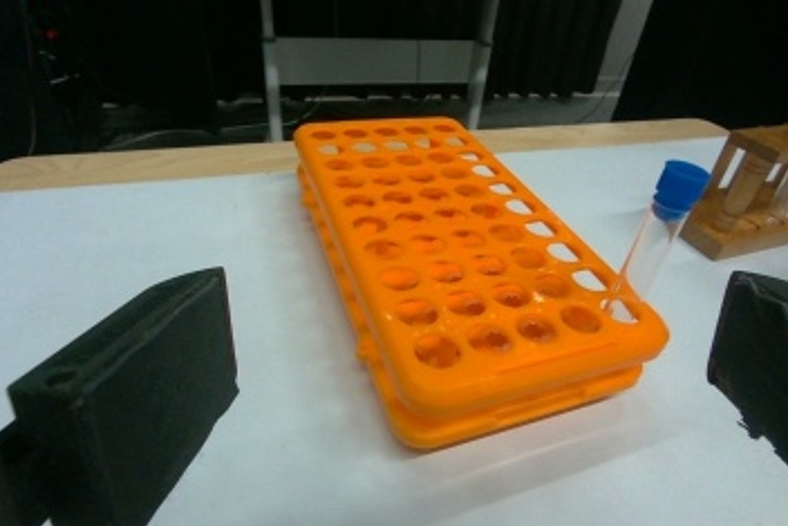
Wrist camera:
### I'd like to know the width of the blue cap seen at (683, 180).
roughly 15 millimeters

